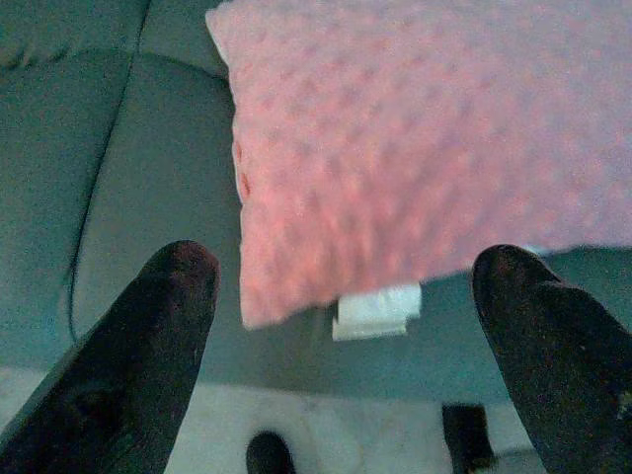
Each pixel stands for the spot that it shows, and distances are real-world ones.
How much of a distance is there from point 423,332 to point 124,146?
228 mm

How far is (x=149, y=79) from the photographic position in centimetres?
28.9

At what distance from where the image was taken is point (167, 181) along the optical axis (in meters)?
0.257

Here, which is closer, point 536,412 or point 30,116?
point 536,412

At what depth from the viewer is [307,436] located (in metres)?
0.622

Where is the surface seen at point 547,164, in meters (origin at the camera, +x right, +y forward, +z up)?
(0.118, 0.205, 0.038)

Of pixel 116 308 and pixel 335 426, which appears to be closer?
pixel 116 308

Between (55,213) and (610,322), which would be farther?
(55,213)

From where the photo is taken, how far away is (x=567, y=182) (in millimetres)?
204

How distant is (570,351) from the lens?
0.066 metres

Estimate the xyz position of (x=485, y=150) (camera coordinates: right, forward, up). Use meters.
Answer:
(0.084, 0.202, 0.045)

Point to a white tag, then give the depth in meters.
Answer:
(375, 307), 0.212 meters

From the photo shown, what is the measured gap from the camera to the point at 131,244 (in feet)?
0.802

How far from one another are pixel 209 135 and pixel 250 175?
82 millimetres

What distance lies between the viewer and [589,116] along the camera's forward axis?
217 millimetres

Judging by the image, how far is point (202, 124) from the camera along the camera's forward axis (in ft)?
0.902

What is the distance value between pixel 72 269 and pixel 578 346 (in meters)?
0.265

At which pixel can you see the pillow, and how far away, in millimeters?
(426, 138), 201 millimeters

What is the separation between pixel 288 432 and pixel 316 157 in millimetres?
548
